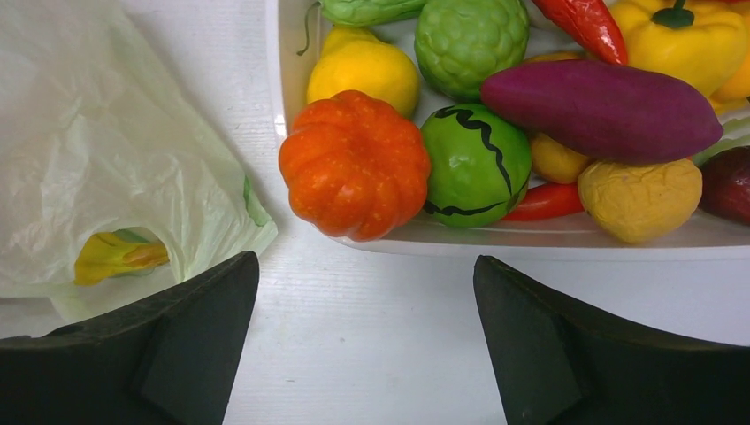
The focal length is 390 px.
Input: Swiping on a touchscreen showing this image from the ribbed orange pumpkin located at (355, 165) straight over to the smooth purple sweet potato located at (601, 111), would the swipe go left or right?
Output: Right
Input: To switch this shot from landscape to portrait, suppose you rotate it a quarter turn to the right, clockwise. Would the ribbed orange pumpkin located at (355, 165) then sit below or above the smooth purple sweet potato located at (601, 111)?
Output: Above
